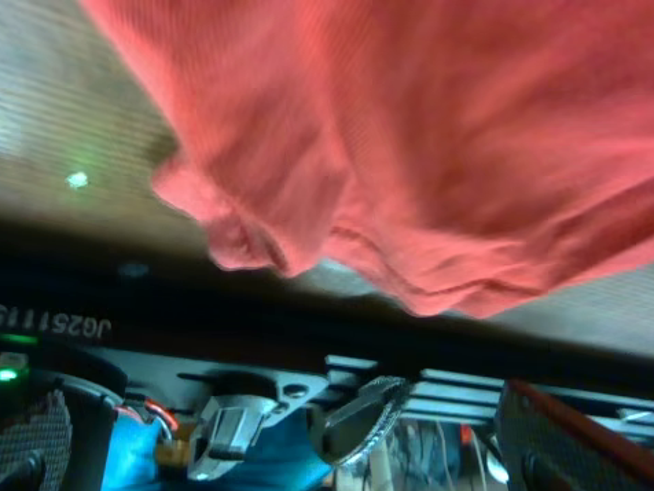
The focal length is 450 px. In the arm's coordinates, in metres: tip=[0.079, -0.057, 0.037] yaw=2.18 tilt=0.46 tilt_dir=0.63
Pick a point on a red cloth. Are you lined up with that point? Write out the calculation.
Red cloth: pixel (459, 145)
Where the gripper would land: (280, 218)
Error right in the picture ≈ 0.038 m
Error up in the picture ≈ 0.033 m
Picture right, in the arm's axes = (cos(yaw), sin(yaw)) = (cos(2.18), sin(2.18)) = (-0.572, 0.820)
Picture up, in the arm's axes = (-sin(yaw), cos(yaw)) = (-0.820, -0.572)
Move = error right · picture right + error up · picture up = 0.038 · (-0.572, 0.820) + 0.033 · (-0.820, -0.572) = (-0.049, 0.012) m
Target = tip + move = (0.079, -0.057) + (-0.049, 0.012) = (0.030, -0.045) m
Length of the move = √((-0.049)² + 0.012²) = 0.050 m
Lined up (within 0.02 m)? 0.050 ≥ 0.02, so no
